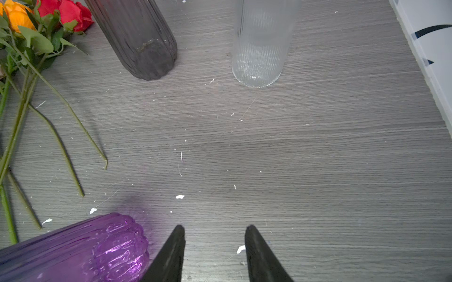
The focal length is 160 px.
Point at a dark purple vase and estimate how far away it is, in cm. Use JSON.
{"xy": [131, 21], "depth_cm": 20.8}
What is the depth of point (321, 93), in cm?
24.8
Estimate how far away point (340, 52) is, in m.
0.27
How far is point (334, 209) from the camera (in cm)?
20.1
